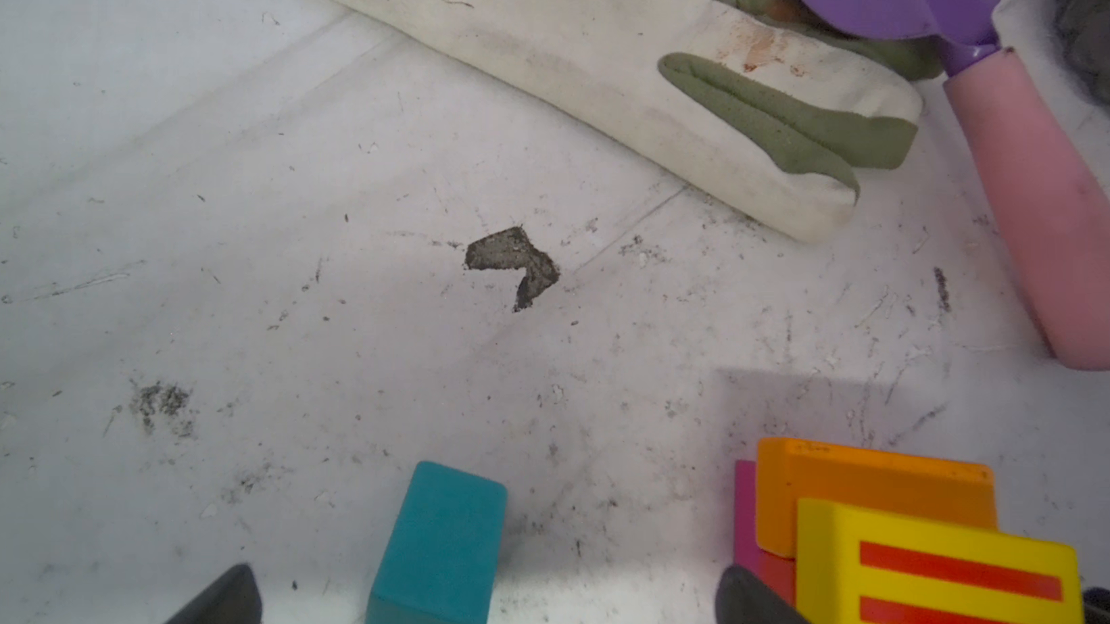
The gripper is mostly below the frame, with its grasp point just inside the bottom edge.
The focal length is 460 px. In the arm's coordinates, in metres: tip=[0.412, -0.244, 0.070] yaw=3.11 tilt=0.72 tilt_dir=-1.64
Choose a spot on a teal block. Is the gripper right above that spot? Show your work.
Teal block: at (435, 578)
Where the gripper would land: (484, 569)
Offset right in the image: about -0.013 m
Offset up in the image: about -0.001 m
Image right, in the arm's axes = (cos(yaw), sin(yaw)) = (cos(3.11), sin(3.11)) = (-1.000, 0.032)
Image up, in the arm's axes = (-sin(yaw), cos(yaw)) = (-0.032, -1.000)
Move = offset right * image right + offset up * image up = -0.013 * (-1.000, 0.032) + (-0.001) * (-0.032, -1.000) = (0.013, 0.001) m
Target = tip + move = (0.412, -0.244) + (0.013, 0.001) = (0.425, -0.243) m
Length of the move = sqrt(0.013^2 + 0.001^2) = 0.013 m
Lined up (within 0.02 m)? 0.013 < 0.02, so yes
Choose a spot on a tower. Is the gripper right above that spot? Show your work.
Tower: at (894, 568)
Where the gripper would land: (484, 569)
Offset right in the image: about 0.093 m
Offset up in the image: about 0.004 m
Image right, in the arm's axes = (cos(yaw), sin(yaw)) = (cos(3.11), sin(3.11)) = (-1.000, 0.032)
Image up, in the arm's axes = (-sin(yaw), cos(yaw)) = (-0.032, -1.000)
Move = offset right * image right + offset up * image up = 0.093 * (-1.000, 0.032) + 0.004 * (-0.032, -1.000) = (-0.093, -0.001) m
Target = tip + move = (0.412, -0.244) + (-0.093, -0.001) = (0.319, -0.245) m
Length of the move = sqrt((-0.093)^2 + (-0.001)^2) = 0.093 m
Lined up (within 0.02 m)? 0.093 >= 0.02, so no
